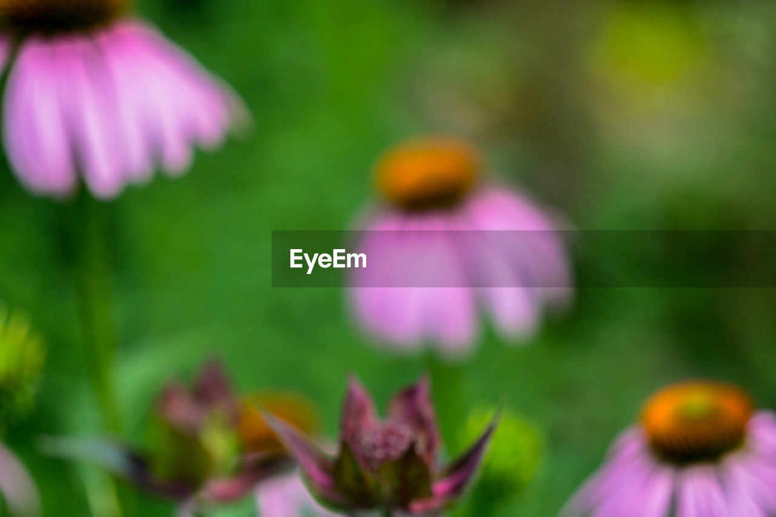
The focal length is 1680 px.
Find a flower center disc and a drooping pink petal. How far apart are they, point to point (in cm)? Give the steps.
Flower center disc: at (697, 420), depth ≈ 39.1 cm
Drooping pink petal: at (90, 115), depth ≈ 43.5 cm
Difference in the image plane ≈ 16.7 cm
Depth difference = 43.5 − 39.1 = 4.4 cm
Distance = √(difference in the image plane² + depth difference²) = √(16.7² + 4.4²) = 17.3 cm
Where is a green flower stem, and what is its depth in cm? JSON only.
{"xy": [97, 304], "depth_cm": 40.2}
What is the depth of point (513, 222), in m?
0.59
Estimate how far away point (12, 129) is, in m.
0.42
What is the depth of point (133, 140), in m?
0.43
